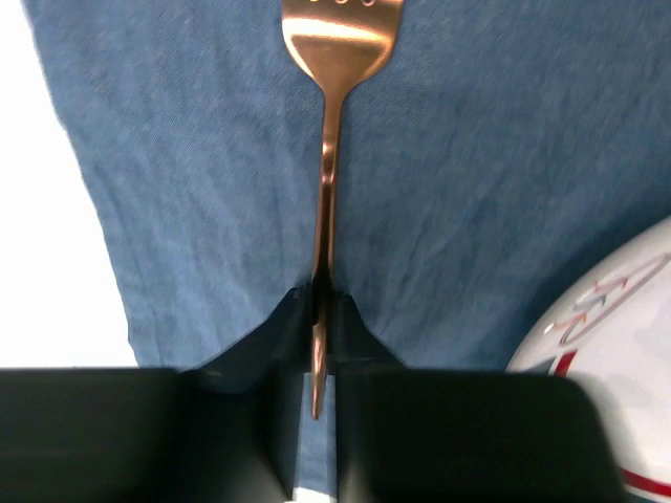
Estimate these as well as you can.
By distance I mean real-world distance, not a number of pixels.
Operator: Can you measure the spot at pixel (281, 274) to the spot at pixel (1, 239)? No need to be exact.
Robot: about 12 centimetres
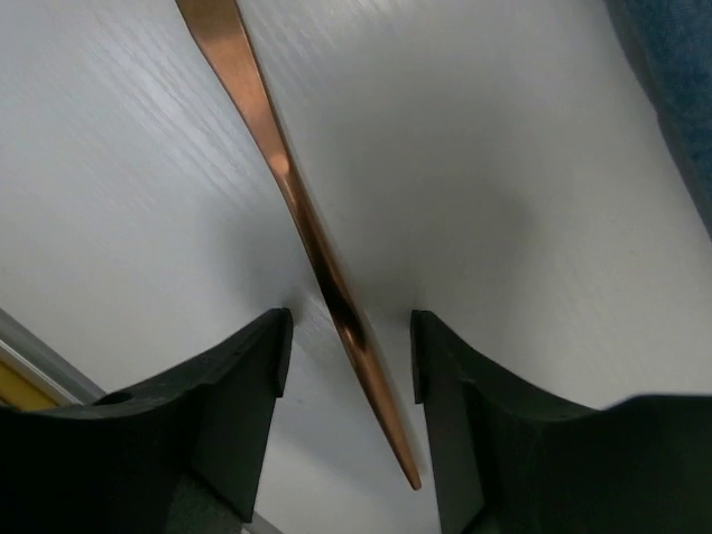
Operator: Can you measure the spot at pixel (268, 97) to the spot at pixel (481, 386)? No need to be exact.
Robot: about 9 centimetres
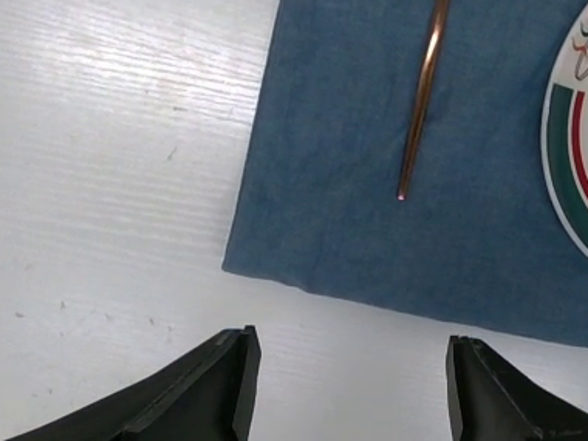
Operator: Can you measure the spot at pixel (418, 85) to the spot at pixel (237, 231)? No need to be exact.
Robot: about 13 centimetres
